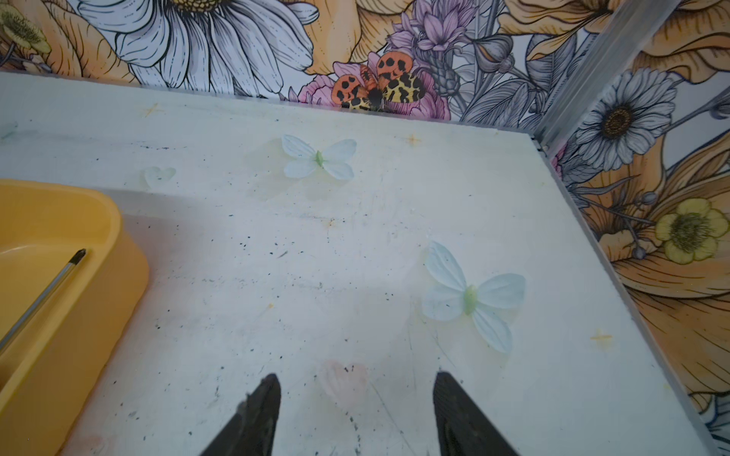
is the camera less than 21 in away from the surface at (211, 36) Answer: Yes.
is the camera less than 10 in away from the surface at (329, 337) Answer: Yes.
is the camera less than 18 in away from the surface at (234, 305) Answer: Yes.
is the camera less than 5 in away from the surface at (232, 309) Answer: No.
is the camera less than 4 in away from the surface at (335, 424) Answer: No.
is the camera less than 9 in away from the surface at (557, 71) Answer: No.
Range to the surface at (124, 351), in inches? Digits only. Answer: 7.5
